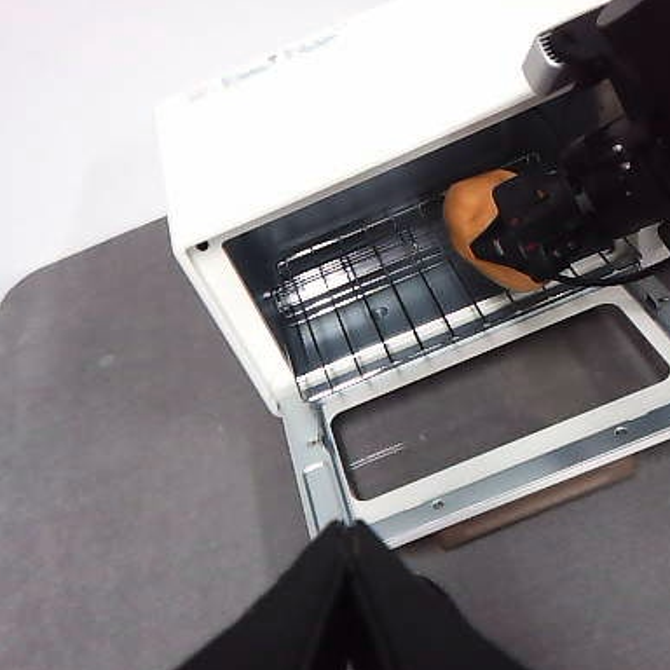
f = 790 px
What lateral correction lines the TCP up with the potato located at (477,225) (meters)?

right: 0.09 m

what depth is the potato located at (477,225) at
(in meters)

0.53 m

